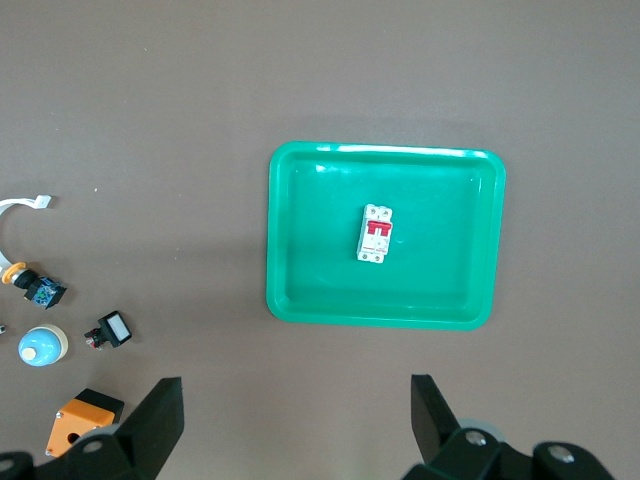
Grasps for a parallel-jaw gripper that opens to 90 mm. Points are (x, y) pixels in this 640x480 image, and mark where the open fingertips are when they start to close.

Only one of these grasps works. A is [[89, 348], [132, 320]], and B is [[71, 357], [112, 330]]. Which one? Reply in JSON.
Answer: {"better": "A", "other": "finger_hits_object"}

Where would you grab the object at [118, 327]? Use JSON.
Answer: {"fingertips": [[97, 312], [118, 349]]}

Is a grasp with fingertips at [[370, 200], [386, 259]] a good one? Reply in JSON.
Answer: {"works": true}

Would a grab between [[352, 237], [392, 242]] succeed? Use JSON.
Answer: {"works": true}

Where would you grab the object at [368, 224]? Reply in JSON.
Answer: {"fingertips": [[353, 229], [393, 236]]}

